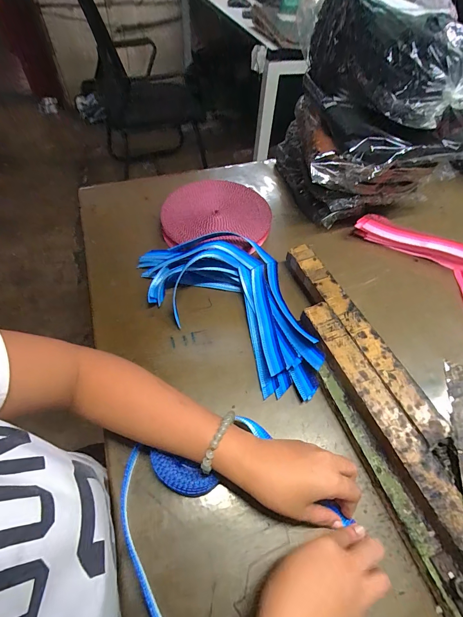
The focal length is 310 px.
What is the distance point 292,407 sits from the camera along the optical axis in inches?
15.48

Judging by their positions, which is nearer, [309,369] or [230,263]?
[309,369]

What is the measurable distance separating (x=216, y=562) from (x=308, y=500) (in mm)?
116

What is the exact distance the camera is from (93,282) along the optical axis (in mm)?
487

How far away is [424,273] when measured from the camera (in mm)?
548

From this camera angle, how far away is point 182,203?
574 millimetres

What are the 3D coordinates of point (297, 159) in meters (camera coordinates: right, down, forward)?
(0.134, -0.303, 0.620)

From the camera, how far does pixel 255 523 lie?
322mm

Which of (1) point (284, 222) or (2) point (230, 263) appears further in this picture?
(1) point (284, 222)

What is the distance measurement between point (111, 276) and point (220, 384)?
0.262m

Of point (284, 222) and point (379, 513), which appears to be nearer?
point (379, 513)

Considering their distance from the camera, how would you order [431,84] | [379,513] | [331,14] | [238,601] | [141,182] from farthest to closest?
[141,182], [331,14], [431,84], [379,513], [238,601]

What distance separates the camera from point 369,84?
44.9 cm

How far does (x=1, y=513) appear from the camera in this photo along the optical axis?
0.177 metres

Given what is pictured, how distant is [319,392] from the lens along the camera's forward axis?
16.09 inches

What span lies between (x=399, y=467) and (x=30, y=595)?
332 millimetres

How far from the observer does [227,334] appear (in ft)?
1.488

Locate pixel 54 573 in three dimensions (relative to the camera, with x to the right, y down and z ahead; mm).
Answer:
(-110, 165, 190)

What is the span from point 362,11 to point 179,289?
0.484m

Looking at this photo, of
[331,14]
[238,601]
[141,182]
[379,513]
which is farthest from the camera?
[141,182]

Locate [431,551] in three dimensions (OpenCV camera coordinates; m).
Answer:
(0.196, 0.238, 0.300)

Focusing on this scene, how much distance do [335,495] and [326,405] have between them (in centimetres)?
13.0

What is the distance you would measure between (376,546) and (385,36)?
605mm
